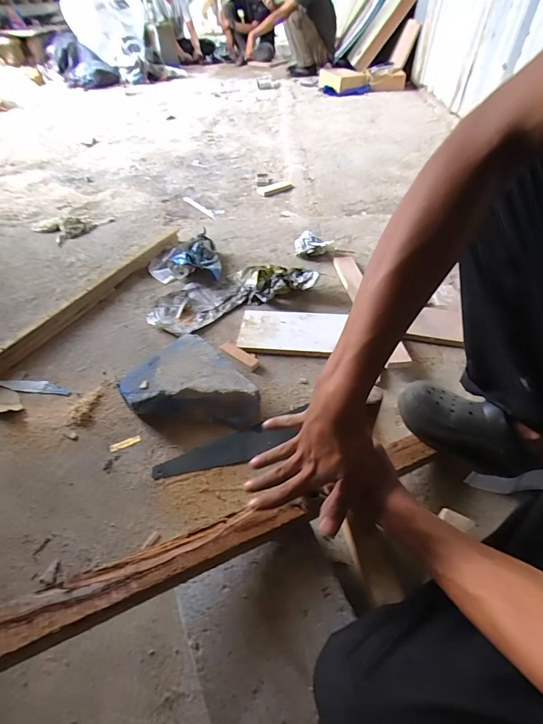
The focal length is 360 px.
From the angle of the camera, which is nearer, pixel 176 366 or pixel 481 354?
pixel 481 354

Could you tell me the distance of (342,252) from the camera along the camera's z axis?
1137 mm

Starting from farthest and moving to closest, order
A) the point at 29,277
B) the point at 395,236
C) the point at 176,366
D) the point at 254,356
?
the point at 29,277
the point at 254,356
the point at 176,366
the point at 395,236

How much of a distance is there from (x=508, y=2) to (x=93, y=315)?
2548 millimetres

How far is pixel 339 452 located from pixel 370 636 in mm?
177

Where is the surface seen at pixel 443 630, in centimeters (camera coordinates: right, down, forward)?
(14.8, 23.1, 31.0)

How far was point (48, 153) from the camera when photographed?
187.8cm

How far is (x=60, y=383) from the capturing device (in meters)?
0.804

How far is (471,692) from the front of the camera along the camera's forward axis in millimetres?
273

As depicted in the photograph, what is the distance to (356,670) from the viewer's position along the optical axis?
311 mm

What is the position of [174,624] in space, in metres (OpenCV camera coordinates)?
(-0.135, 0.366, 0.504)

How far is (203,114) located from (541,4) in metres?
1.829

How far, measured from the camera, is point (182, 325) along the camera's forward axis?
0.909 m

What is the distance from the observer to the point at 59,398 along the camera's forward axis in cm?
77.9

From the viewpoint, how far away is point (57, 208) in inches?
56.17

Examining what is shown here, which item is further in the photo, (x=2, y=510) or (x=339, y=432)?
(x=2, y=510)

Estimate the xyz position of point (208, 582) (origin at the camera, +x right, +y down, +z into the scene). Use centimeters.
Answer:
(-8.2, 29.0, 47.4)

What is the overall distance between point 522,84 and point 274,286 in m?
0.708

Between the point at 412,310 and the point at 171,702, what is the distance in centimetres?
54.7

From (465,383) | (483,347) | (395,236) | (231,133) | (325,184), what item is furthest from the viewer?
(231,133)

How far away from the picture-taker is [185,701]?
449 mm

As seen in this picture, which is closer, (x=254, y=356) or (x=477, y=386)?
(x=477, y=386)

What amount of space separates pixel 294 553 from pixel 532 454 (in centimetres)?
38.8
